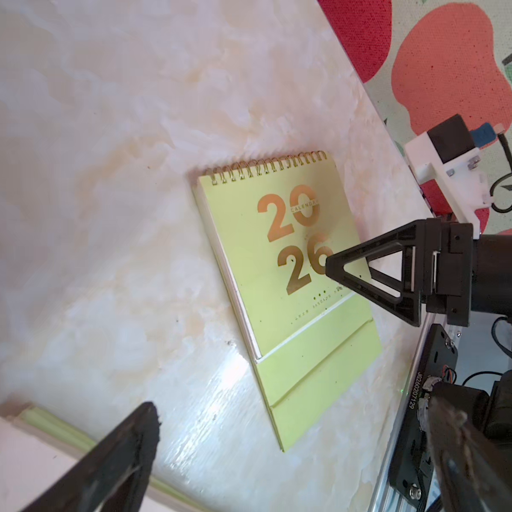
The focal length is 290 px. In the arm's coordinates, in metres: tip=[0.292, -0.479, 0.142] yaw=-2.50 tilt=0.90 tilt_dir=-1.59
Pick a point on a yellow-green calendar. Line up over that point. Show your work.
Yellow-green calendar: pixel (278, 218)
Going straight down, the gripper lands at: (174, 363)
Error right in the picture ≈ 0.074 m
Error up in the picture ≈ 0.106 m
Picture right, in the arm's axes = (cos(yaw), sin(yaw)) = (cos(-2.50), sin(-2.50)) = (-0.801, -0.598)
Picture up, in the arm's axes = (-sin(yaw), cos(yaw)) = (0.598, -0.801)
Move = error right * picture right + error up * picture up = 0.074 * (-0.801, -0.598) + 0.106 * (0.598, -0.801) = (0.004, -0.129) m
New position = tip + move = (0.292, -0.479) + (0.004, -0.129) = (0.296, -0.608) m
Distance to move = sqrt(0.004^2 + (-0.129)^2) = 0.129 m
Lined up before the move (within 0.02 m)? 0.129 >= 0.02, so no
